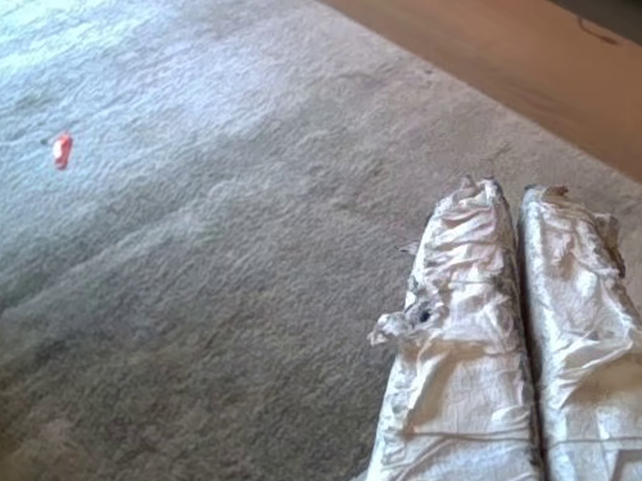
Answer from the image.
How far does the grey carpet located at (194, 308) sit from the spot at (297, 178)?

~9.4 inches

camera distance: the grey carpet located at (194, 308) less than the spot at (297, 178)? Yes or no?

yes

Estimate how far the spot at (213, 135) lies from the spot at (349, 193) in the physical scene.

~8.4 inches

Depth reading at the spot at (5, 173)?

~43.0 inches

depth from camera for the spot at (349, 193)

~41.3 inches

